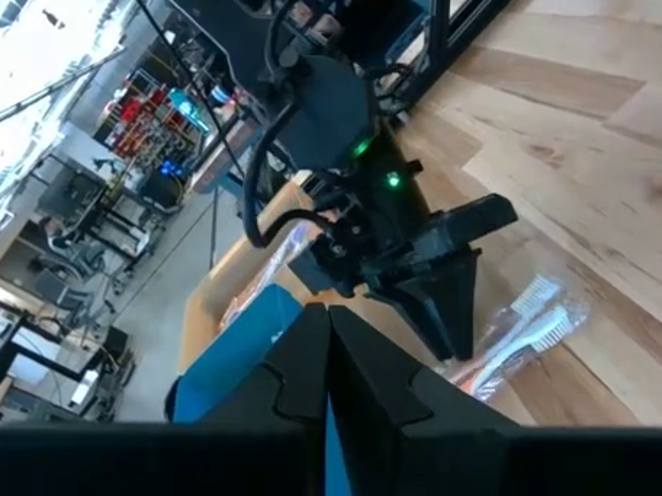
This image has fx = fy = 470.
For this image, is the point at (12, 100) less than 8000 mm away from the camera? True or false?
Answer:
True.
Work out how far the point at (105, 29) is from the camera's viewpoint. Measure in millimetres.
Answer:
4778
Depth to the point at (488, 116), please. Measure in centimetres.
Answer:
51.0
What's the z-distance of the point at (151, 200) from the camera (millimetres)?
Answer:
5671
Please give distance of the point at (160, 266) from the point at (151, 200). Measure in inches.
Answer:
40.7
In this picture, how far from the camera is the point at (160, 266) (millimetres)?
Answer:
5087
